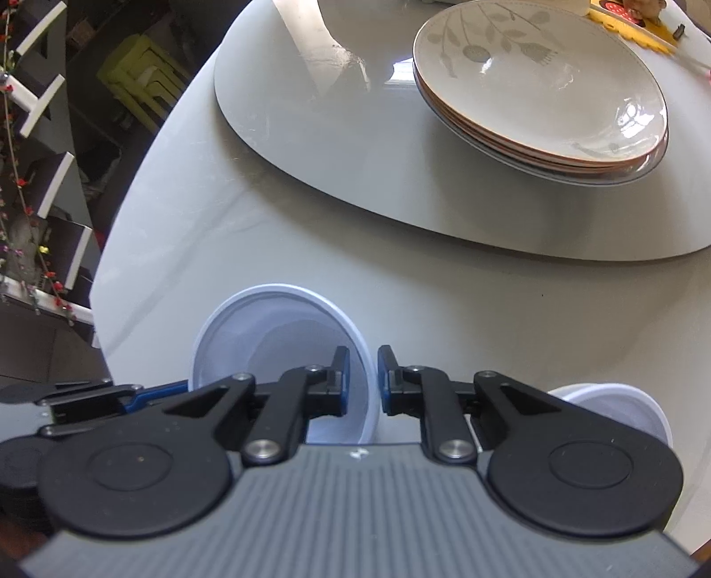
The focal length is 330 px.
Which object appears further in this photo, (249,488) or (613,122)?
(613,122)

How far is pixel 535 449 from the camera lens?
5.2 centimetres

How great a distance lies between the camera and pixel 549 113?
0.179 metres

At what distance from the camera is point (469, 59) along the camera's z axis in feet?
0.667

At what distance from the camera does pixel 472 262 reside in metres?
0.207

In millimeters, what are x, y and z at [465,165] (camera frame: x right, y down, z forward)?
(71, -76, 208)

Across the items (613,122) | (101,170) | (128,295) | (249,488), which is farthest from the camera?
(101,170)

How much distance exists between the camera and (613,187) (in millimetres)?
177

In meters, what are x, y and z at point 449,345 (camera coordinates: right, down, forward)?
(0.054, 0.043, 0.196)

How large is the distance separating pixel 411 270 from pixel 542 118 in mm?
141

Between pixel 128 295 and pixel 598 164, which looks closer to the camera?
pixel 598 164

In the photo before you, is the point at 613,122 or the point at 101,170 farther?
the point at 101,170

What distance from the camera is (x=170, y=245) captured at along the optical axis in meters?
0.276

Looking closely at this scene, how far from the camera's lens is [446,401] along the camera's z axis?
0.256 feet

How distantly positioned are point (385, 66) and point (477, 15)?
0.099 metres

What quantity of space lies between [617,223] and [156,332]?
1.233ft

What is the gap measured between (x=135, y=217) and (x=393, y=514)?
0.385m

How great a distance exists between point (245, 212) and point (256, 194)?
1.8 cm

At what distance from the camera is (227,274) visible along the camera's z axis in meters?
0.250

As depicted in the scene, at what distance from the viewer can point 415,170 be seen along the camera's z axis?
21.6 centimetres

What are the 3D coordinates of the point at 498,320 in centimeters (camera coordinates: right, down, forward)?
(8.6, 2.7, 19.3)

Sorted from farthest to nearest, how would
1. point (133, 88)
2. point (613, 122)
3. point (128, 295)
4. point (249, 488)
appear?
point (133, 88) → point (128, 295) → point (613, 122) → point (249, 488)

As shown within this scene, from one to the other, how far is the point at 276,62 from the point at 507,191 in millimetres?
280
